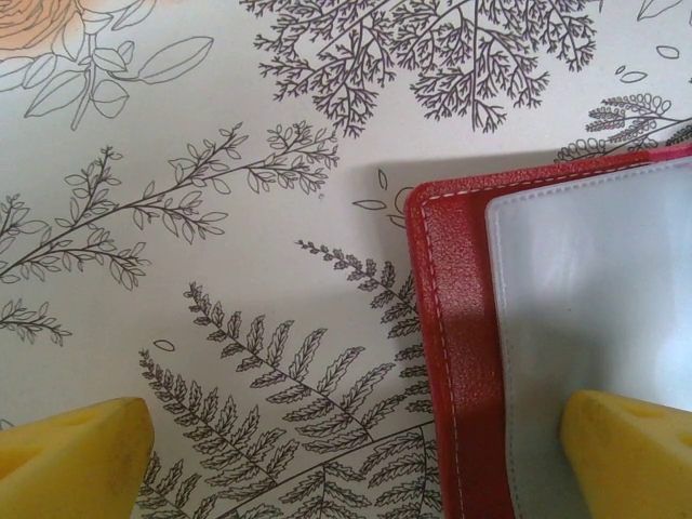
Question: does the camera sit more than 170 mm from the spot at (x=488, y=285)
Answer: no

Question: What's the distance between the spot at (x=555, y=55) and the spot at (x=195, y=349) in millimetres? Digits only.
Answer: 112

Question: Guess how far the spot at (x=490, y=456) is from the lens. Report lengths in millimetres. Digits only.
Answer: 90

Question: What depth would a depth sensor at the camera report for the spot at (x=433, y=359) in millimetres? Digits only.
Answer: 87

Question: Please report the distance between the lens and the spot at (x=555, y=55). Report lengths in millimetres. Digits only.
Answer: 101

